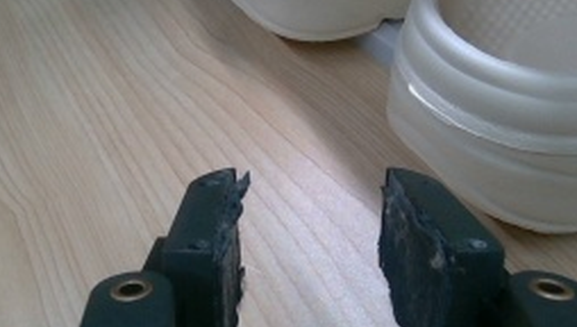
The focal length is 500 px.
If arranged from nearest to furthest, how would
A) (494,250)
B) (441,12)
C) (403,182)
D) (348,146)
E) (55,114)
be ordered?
(494,250) → (403,182) → (441,12) → (348,146) → (55,114)

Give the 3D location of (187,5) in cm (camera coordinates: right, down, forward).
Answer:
(-5.5, -8.5, 26.8)

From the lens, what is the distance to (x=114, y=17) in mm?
272

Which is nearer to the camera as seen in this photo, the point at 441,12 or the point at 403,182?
the point at 403,182

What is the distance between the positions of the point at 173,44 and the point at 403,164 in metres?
0.133

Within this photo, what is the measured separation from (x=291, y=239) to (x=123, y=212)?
2.71 inches

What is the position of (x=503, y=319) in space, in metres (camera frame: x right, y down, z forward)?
(0.031, 0.023, 0.071)

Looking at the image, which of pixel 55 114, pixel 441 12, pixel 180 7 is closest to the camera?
pixel 441 12

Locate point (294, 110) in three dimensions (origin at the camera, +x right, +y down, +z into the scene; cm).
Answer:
(0.2, -2.2, 21.0)

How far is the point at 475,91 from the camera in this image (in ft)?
0.397

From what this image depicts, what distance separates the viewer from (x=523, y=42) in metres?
0.154

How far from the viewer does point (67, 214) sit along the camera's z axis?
19.5 centimetres

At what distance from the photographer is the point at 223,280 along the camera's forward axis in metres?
0.077

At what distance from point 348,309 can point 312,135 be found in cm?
7.4

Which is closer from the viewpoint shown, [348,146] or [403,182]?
[403,182]

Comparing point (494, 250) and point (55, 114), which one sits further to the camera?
point (55, 114)

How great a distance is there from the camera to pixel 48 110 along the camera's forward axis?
234mm

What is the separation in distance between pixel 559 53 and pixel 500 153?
4.7 cm

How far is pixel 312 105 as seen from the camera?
210 millimetres

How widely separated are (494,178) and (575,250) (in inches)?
1.96

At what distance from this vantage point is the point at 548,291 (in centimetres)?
7.1

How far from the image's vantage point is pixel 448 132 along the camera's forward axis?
13.1cm

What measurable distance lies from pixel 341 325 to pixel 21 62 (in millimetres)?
219
